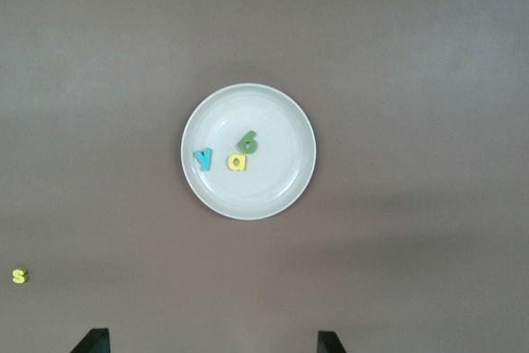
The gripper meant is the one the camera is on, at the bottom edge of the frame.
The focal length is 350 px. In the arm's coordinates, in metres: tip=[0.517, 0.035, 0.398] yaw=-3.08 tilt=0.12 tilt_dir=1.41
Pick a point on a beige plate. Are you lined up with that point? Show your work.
Beige plate: pixel (283, 181)
Going straight down, the gripper lands at: (236, 190)
Error right in the picture ≈ 0.072 m
Error up in the picture ≈ 0.015 m
Picture right, in the arm's axes = (cos(yaw), sin(yaw)) = (cos(-3.08), sin(-3.08)) = (-0.998, -0.062)
Picture up, in the arm's axes = (-sin(yaw), cos(yaw)) = (0.062, -0.998)
Move = error right × picture right + error up × picture up = 0.072 × (-0.998, -0.062) + 0.015 × (0.062, -0.998) = (-0.071, -0.019) m
Target = tip + move = (0.517, 0.035) + (-0.071, -0.019) = (0.446, 0.016) m
Length of the move = √((-0.071)² + (-0.019)²) = 0.073 m
Lined up (within 0.02 m)? 0.073 ≥ 0.02, so no
